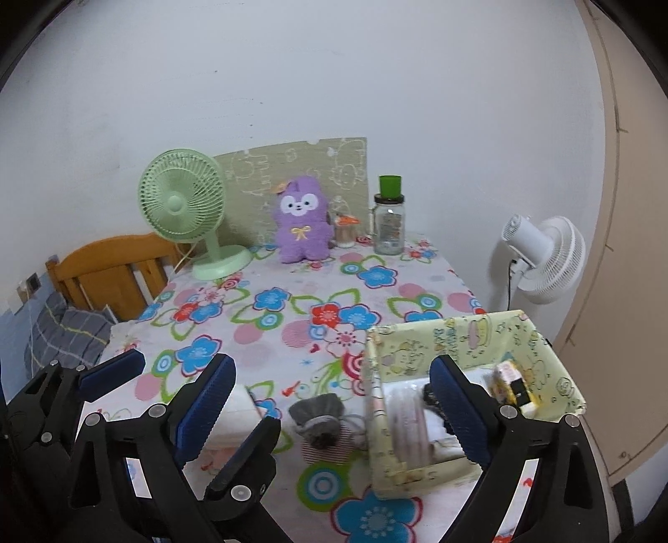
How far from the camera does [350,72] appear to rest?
494mm

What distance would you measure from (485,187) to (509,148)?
16.7cm

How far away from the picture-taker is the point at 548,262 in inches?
21.33

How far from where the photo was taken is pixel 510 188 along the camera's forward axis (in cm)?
64.6

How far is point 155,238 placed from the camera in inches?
26.33

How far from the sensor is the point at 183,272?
63.9 cm

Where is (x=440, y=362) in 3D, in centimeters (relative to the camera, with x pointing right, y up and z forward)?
(4.7, -3.3, 10.1)

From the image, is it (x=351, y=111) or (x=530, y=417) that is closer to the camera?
(x=530, y=417)

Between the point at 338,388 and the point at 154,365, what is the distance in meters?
0.31

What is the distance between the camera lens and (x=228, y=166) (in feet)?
2.03

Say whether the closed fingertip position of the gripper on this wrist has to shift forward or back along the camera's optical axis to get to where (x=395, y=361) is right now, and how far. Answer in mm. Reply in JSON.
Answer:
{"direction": "forward", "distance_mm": 141}

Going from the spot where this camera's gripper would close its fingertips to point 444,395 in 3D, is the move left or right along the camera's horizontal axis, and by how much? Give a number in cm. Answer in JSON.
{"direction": "right", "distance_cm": 4.5}

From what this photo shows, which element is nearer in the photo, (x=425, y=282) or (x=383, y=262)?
(x=425, y=282)

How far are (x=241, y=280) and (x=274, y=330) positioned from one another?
0.21 m

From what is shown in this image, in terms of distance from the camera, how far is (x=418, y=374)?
28.2 centimetres

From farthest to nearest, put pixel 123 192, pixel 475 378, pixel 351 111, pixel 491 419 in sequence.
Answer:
pixel 123 192 > pixel 351 111 > pixel 475 378 > pixel 491 419

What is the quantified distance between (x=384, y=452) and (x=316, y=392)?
0.559ft

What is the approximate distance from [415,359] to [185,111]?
0.81 m

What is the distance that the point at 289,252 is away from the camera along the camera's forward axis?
0.60 meters

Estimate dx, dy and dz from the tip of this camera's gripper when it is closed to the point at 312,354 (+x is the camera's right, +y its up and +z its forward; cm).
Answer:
(-2.9, -6.2, 23.3)

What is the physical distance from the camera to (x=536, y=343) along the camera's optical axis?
0.21 meters

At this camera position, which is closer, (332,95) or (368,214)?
(332,95)

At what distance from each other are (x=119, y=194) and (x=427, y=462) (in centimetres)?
103.1

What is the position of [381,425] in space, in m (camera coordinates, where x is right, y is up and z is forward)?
(0.035, -0.099, 0.163)

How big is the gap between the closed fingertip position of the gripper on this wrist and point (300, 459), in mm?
180

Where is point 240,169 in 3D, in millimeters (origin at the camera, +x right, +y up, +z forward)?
(-251, 321, 627)

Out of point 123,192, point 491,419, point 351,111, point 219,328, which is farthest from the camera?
point 123,192
